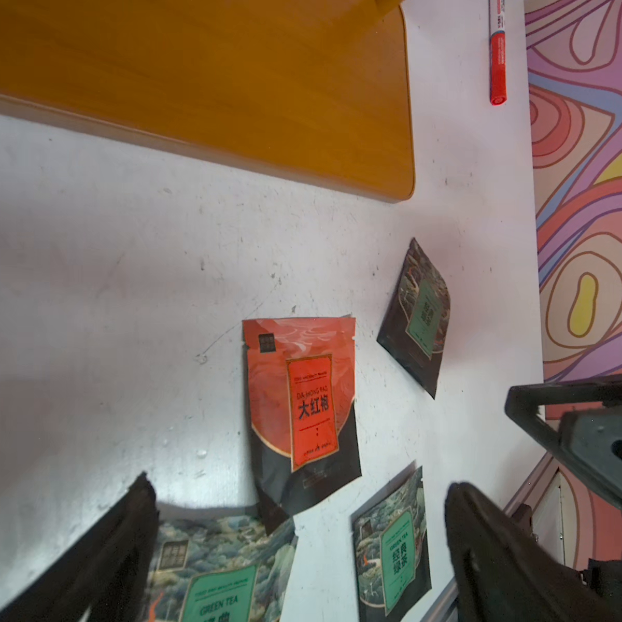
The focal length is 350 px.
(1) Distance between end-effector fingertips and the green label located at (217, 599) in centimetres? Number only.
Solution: 7.9
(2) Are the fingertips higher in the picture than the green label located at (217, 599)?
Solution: yes
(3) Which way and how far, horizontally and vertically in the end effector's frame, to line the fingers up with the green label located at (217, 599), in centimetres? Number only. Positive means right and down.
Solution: -3.3, 7.1
